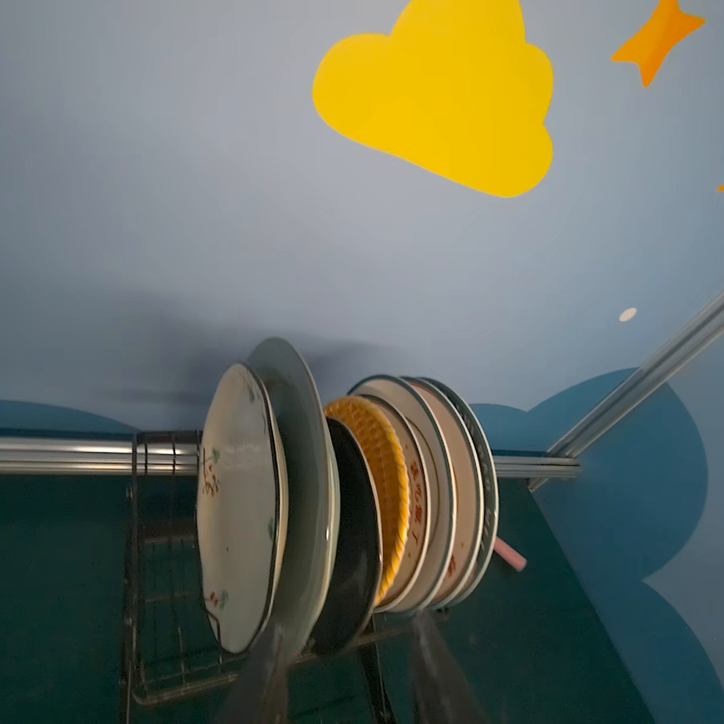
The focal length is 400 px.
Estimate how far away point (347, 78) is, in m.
0.318
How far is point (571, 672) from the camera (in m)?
0.671
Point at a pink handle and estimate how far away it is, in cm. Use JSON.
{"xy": [504, 549], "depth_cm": 75.5}
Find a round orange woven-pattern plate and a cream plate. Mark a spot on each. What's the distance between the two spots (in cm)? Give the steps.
Round orange woven-pattern plate: pixel (371, 428), depth: about 33.9 cm
Cream plate: pixel (242, 466), depth: about 31.9 cm
Offset across the image: about 10.6 cm
Depth offset = 33.9 - 31.9 = 2.0 cm
Distance = sqrt(offset across the image^2 + depth offset^2) = sqrt(10.6^2 + 2.0^2) = 10.8 cm
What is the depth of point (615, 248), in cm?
52.8
